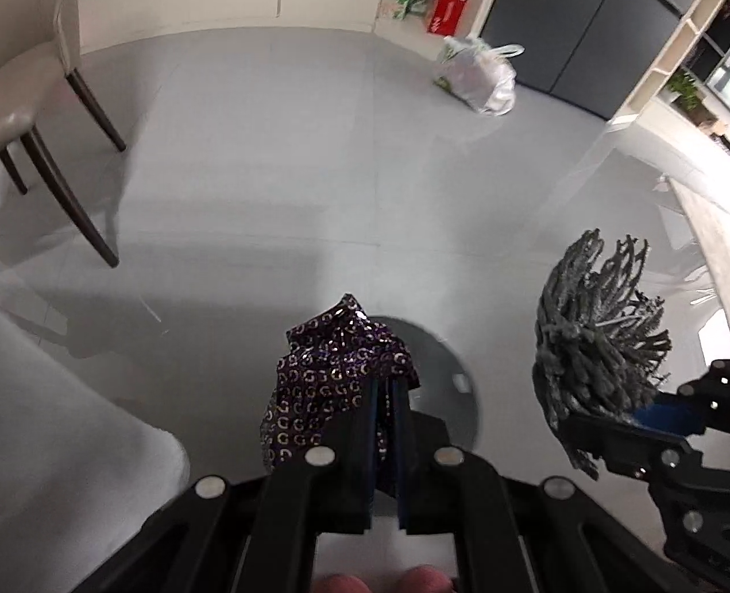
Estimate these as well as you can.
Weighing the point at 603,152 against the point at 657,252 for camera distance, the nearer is the point at 657,252.
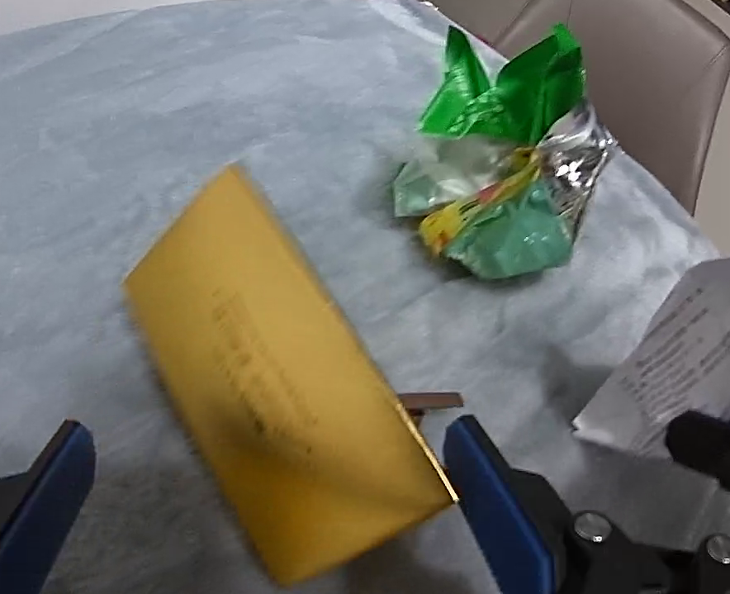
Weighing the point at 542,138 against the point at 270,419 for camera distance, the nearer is the point at 270,419.
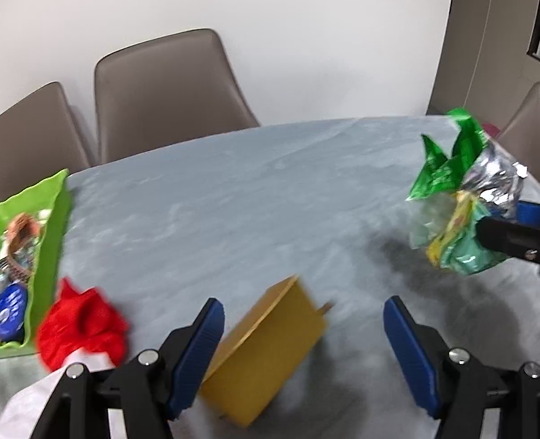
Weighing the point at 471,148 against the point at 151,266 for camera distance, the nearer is the point at 471,148.
